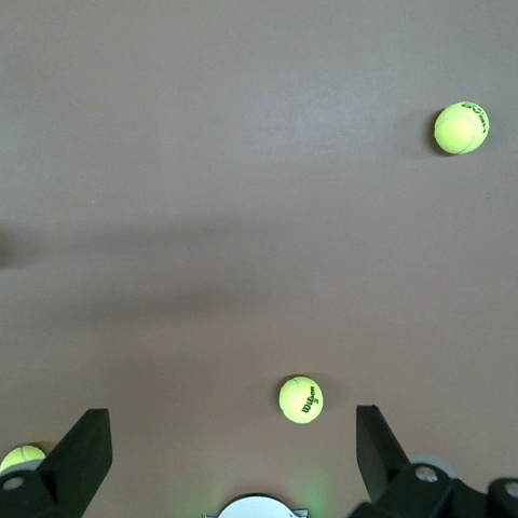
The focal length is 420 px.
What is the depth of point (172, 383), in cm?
66.6
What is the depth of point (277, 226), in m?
0.608
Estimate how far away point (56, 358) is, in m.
0.654
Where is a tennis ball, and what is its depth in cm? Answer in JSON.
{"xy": [461, 126], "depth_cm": 52.4}
